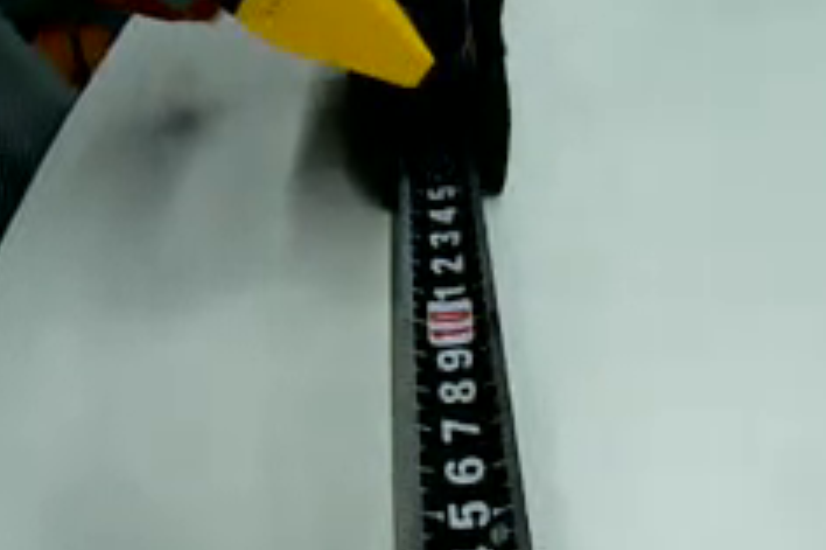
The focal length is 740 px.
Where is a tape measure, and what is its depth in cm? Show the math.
Location: (460, 495)
Edge pixels: (397, 483), (515, 465)
Span in the image = √((515 - 397)² + (483 - 465)²) = 119 px
Real span ≈ 2.2 cm
Depth = focal length · real span / span in the image = 740 · 2.2 / 119 = 13.7 cm
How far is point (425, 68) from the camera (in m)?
0.182
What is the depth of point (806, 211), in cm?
20.3
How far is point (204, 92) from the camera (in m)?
0.288
